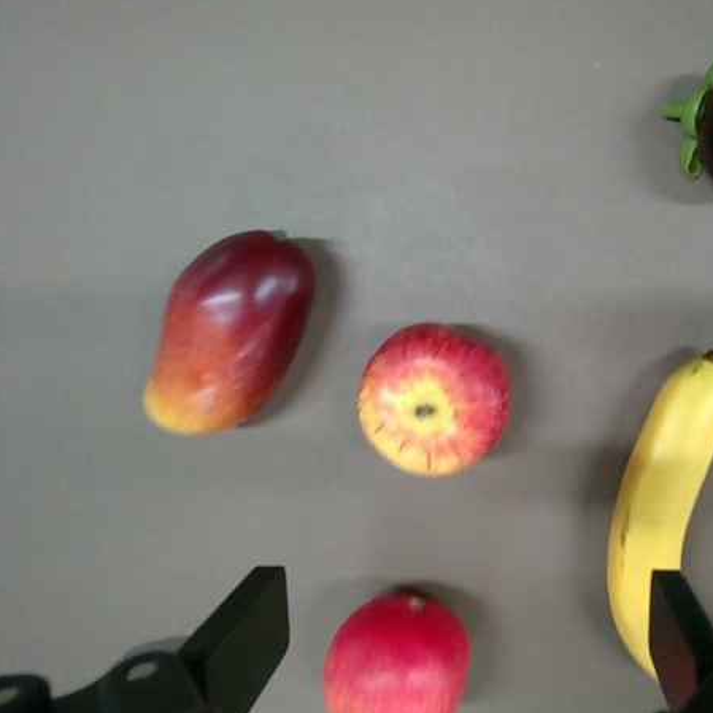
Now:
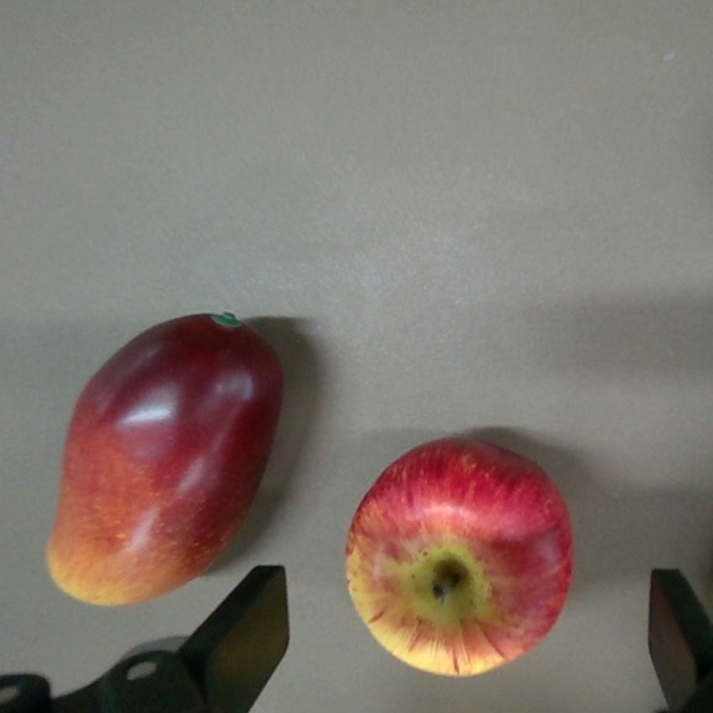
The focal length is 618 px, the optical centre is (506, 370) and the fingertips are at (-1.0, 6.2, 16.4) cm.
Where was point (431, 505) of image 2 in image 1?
[417, 356]
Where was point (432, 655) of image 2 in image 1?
[413, 454]
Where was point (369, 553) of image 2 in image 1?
[375, 388]
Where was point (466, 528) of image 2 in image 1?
[439, 371]
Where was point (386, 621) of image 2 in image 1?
[384, 432]
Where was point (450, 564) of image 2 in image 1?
[427, 396]
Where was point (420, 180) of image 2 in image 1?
[417, 144]
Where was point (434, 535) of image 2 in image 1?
[418, 376]
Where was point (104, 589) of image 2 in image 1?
[188, 417]
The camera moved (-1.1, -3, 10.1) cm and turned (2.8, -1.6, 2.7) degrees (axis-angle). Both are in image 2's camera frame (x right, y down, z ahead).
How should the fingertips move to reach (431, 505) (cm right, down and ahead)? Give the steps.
Same point in image 1: (417, 356)
Lens distortion: small
Corrected for the turn = (417, 356) rotated by (-2.8, 1.6, -2.7) degrees = (435, 390)
Shift in y = 390 − 505 = -115 px
Pixels from centre = 390 − 370 = 20 px
Depth = (focal length × move down − pixels from centre × move ahead) / shift = (618 × (-3) − 20 × 10.1) / (-115) = (-1854 − 202) / (-115) = -2056 / (-115) = 17.9 cm
Right of the camera = (x − centre x) × depth / focal length = (431 − 506) × 17.9 / 618 = -2.2 cm
Down from the camera = (y − centre y) × depth / focal length = (505 − 370) × 17.9 / 618 = 3.9 cm
Offset = (right, down, depth) − fingertips = (-2.2, 3.9, 17.9) − (-1.0, 6.2, 16.4) = (-1.2, -2.3, 1.5) cm
Between the fingers? no
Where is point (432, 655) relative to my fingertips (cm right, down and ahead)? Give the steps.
Same point in image 1: (413, 454)
Lens distortion: small
Corrected for the turn = (413, 454) rotated by (-2.8, 1.6, -2.7) degrees = (435, 489)
Shift in y = 489 − 655 = -166 px
Pixels from centre = 489 − 370 = 119 px
Depth = (focal length × move down − pixels from centre × move ahead) / shift = (618 × (-3) − 119 × 10.1) / (-166) = (-1854 − 1201.9) / (-166) = -3055.9 / (-166) = 18.4 cm
Right of the camera = (x − centre x) × depth / focal length = (432 − 506) × 18.4 / 618 = -2.2 cm
Down from the camera = (y − centre y) × depth / focal length = (655 − 370) × 18.4 / 618 = 8.5 cm
Offset = (right, down, depth) − fingertips = (-2.2, 8.5, 18.4) − (-1.0, 6.2, 16.4) = (-1.2, 2.3, 2.0) cm
Between the fingers? no
